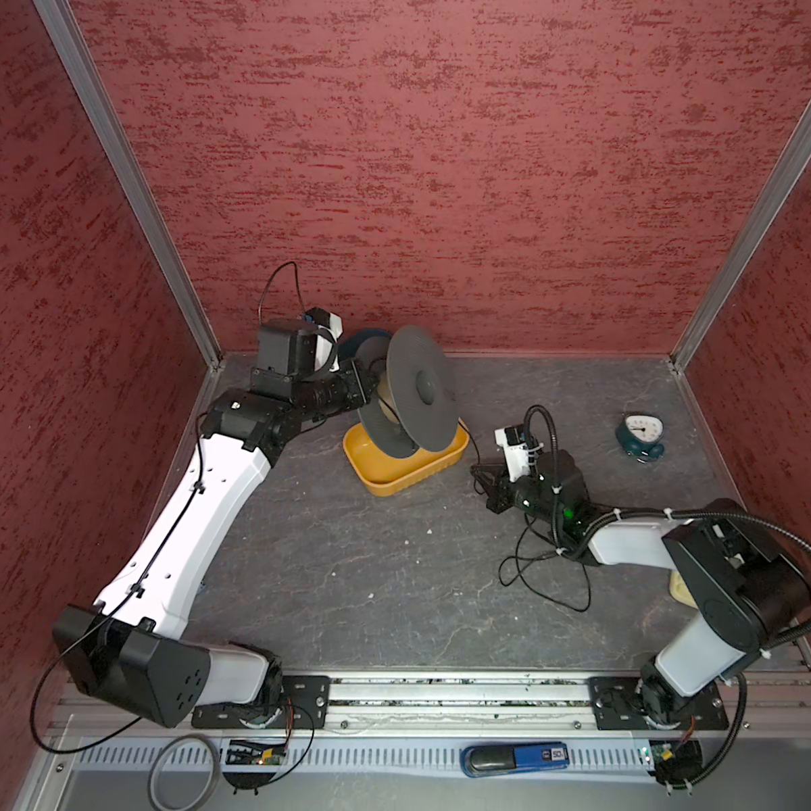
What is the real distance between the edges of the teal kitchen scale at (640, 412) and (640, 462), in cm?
11.0
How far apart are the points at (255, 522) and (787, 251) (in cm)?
113.1
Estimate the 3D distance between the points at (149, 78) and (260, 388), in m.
0.623
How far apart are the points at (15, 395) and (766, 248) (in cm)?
130.9
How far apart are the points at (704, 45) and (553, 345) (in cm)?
64.6
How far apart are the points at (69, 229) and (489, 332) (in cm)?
85.4
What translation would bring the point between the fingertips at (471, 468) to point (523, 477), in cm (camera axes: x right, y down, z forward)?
8.1, 0.5, -8.0
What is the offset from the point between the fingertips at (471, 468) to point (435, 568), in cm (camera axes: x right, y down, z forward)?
-6.7, 18.2, -1.0
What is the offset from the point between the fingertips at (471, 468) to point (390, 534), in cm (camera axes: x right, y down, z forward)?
-15.3, 13.3, 3.2
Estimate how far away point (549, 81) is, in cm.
78.4
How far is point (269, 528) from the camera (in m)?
0.952
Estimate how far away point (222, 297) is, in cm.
113.9
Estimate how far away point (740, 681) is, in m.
0.698
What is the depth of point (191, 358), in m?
1.197
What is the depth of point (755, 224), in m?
0.961
